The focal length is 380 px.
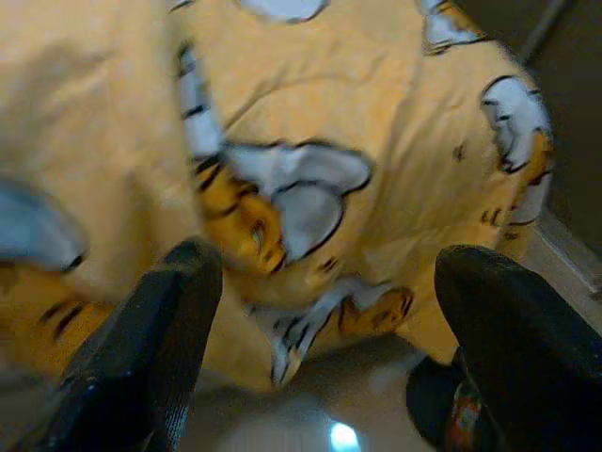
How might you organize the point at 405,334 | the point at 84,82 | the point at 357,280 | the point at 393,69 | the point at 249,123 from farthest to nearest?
the point at 405,334 → the point at 357,280 → the point at 393,69 → the point at 249,123 → the point at 84,82

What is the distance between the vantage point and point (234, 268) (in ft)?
1.133

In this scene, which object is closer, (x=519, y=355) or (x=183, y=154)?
(x=519, y=355)

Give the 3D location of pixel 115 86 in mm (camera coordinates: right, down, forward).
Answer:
(-128, -96, 266)

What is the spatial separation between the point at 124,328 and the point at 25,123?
0.273 m

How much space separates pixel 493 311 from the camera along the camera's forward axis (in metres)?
0.079

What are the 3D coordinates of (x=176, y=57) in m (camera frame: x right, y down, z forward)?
(-0.095, -0.128, 0.295)

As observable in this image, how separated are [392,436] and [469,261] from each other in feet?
2.713

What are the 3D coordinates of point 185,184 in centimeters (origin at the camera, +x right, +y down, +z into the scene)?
(-8.3, -2.9, 28.2)

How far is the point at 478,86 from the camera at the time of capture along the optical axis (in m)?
0.424

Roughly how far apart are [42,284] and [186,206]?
0.124 meters

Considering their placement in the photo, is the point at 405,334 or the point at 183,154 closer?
the point at 183,154

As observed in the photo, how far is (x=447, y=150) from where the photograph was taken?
0.411 metres

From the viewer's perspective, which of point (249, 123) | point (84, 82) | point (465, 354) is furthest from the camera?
point (249, 123)

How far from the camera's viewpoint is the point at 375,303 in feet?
1.780

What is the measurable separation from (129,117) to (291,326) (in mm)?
306

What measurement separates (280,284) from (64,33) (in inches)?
10.66

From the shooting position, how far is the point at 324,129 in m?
0.347

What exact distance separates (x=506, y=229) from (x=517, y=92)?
0.629ft

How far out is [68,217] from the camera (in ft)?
0.902

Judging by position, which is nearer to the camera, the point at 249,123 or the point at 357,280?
the point at 249,123

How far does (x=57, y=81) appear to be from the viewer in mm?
265

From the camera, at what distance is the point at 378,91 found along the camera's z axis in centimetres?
38.0
